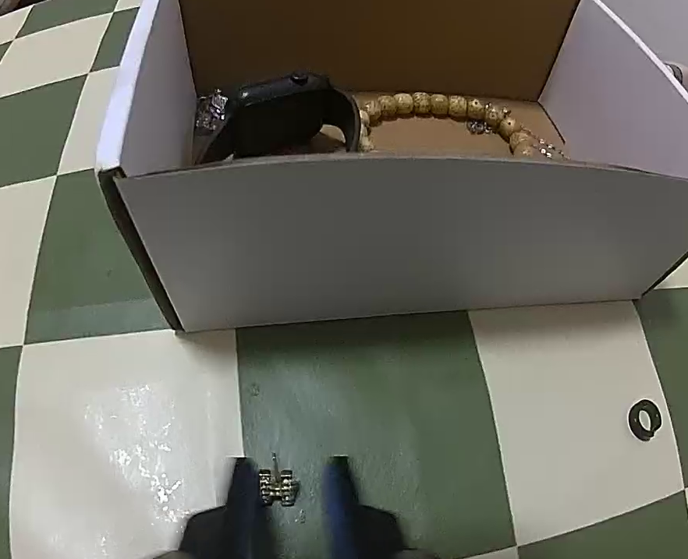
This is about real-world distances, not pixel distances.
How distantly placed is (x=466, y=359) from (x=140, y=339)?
0.101 m

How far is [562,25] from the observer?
0.180 metres

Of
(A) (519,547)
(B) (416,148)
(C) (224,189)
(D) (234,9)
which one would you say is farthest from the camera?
(B) (416,148)

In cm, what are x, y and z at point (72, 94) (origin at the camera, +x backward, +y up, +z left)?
(-20.0, 9.8, 13.2)

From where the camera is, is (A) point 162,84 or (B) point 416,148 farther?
(B) point 416,148

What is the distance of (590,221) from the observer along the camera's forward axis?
0.115m

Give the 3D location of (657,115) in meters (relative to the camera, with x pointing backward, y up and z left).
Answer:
(-0.141, 0.063, -0.116)

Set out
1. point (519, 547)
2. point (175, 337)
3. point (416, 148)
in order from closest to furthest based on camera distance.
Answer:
point (519, 547), point (175, 337), point (416, 148)

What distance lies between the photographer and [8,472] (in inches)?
4.29

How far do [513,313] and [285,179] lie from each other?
98mm

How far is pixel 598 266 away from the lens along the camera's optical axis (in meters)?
0.137

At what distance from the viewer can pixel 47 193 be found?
16.5 cm

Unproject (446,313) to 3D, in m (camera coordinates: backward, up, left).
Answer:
(-0.151, -0.010, -0.033)

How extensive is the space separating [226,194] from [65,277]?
0.092m

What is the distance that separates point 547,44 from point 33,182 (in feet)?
0.767

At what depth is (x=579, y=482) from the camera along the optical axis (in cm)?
12.6

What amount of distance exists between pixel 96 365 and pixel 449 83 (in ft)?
0.616

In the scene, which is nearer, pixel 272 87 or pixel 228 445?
pixel 228 445

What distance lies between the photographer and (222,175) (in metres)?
0.086

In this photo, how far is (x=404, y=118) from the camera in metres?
0.198

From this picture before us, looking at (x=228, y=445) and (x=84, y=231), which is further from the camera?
(x=84, y=231)

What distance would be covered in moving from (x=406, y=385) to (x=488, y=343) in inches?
1.24

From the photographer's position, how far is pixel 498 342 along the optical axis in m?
0.148
